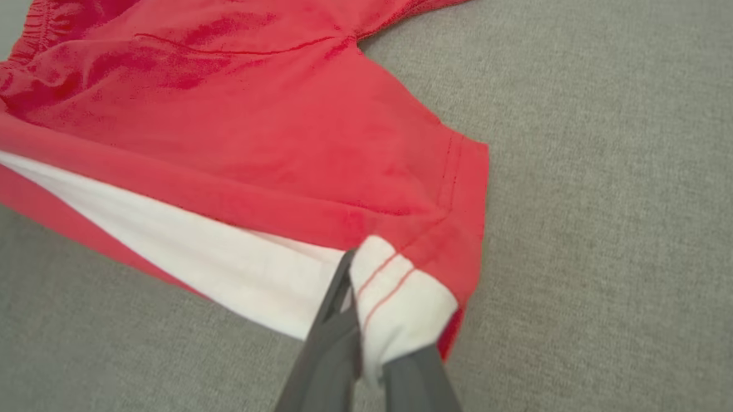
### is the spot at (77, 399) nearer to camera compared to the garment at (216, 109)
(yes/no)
Yes

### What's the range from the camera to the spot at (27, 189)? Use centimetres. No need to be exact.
20 cm

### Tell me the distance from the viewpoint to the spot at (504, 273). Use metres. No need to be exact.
0.17 m

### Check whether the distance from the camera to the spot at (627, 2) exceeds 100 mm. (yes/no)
Yes

